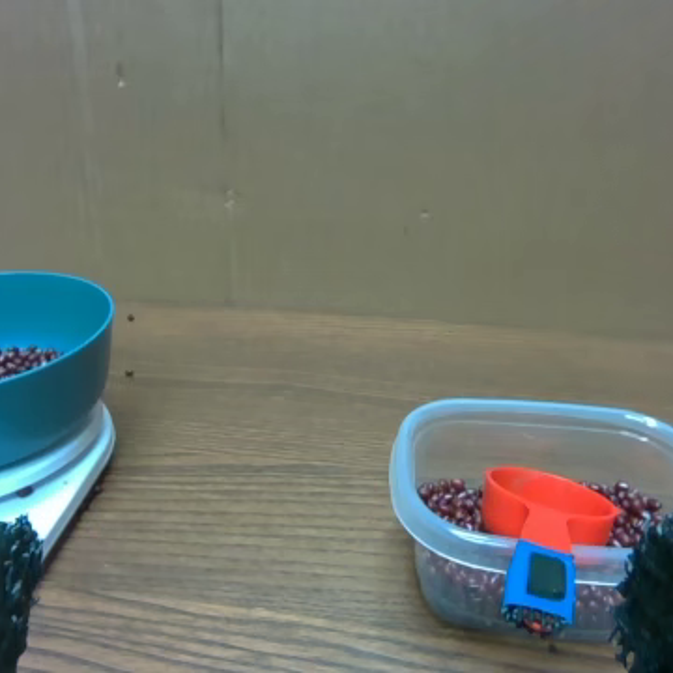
Centering the tool tip on the plastic tub at (602, 445) calls for a sideways translation of 14.7 cm right.
The approach-axis offset between the TCP and the plastic tub at (602, 445) is 21.3 cm.
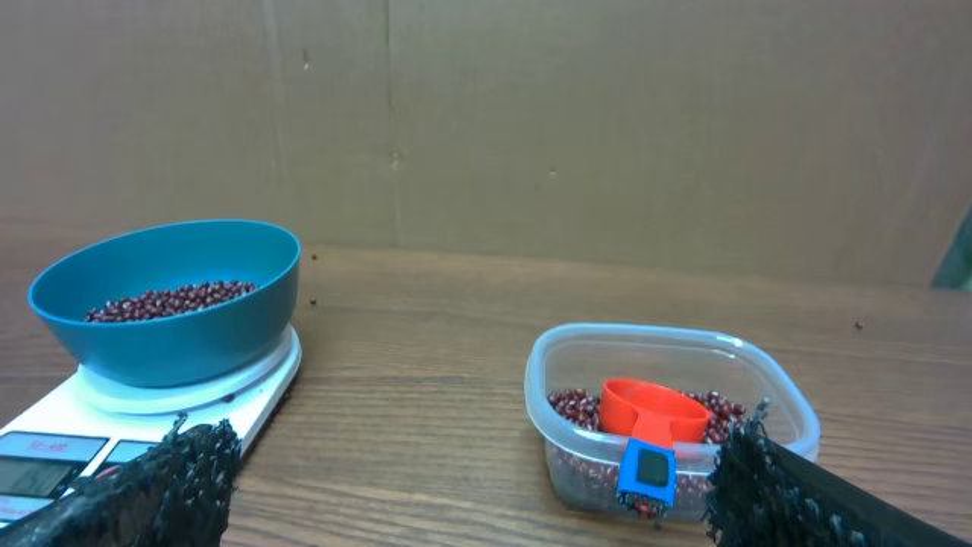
Centering the tool tip on the blue bowl at (163, 351) calls for a sideways translation of 19.3 cm left.
The approach-axis offset between the TCP and the scale at (99, 420) is 17.3 cm.
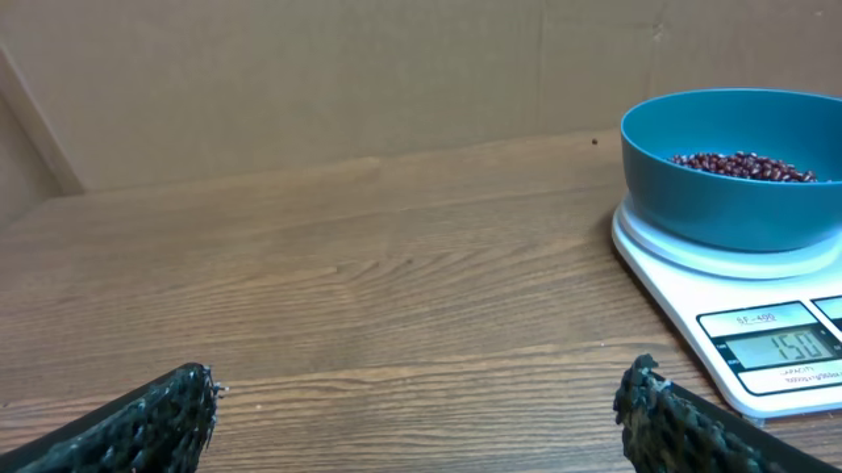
Centering the tool tip on the bowl at (729, 212) calls for a sideways translation of 18.7 cm right.
The approach-axis offset between the TCP and the bowl at (729, 212) is 16.8 cm.
